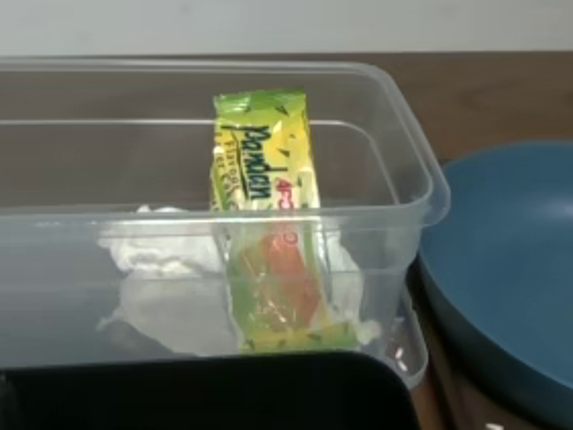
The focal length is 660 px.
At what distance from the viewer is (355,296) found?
0.28 metres

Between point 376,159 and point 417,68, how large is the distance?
305 millimetres

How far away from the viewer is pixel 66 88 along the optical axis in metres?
0.33

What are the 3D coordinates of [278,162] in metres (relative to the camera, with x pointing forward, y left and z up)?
(0.317, 0.004, 0.026)

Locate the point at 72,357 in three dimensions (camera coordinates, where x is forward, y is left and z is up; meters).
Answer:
(0.272, 0.085, -0.057)

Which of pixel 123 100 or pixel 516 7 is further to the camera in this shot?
pixel 516 7

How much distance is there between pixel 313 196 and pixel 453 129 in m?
0.23

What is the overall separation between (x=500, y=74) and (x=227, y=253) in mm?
434

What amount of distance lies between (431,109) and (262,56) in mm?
169

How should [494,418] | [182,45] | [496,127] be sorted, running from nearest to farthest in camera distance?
[494,418], [496,127], [182,45]

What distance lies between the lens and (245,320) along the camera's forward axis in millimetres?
280

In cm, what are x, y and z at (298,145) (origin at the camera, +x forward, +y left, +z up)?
(32.0, -0.6, 3.4)

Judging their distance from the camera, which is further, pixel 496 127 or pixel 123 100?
pixel 496 127

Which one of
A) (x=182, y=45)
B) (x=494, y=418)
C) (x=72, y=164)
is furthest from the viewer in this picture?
(x=182, y=45)

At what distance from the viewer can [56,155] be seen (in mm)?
356

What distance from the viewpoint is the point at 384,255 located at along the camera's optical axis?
0.26 meters

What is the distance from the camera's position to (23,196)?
1.220ft

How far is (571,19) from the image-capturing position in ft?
2.06

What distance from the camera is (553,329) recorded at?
1.087ft

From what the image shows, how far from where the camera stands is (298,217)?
0.772 feet

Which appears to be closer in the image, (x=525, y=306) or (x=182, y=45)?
(x=525, y=306)

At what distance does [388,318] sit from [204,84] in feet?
0.48

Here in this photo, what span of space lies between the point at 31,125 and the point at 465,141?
0.31 metres
